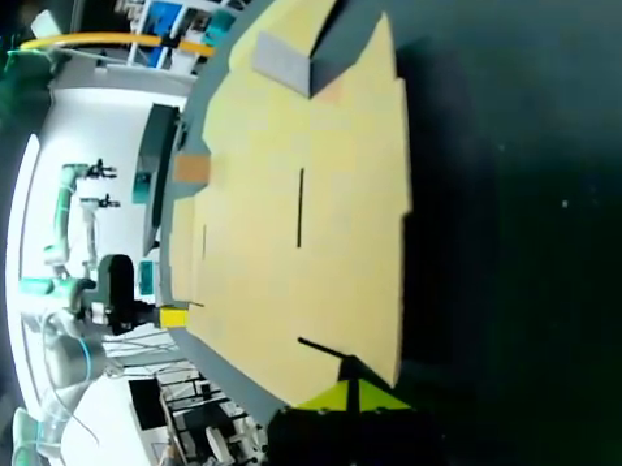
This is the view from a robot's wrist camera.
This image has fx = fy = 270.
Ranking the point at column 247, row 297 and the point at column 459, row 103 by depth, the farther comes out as the point at column 247, row 297.
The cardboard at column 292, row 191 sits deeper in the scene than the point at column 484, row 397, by 0.093 meters.
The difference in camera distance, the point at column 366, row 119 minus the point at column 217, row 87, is -0.275 meters.
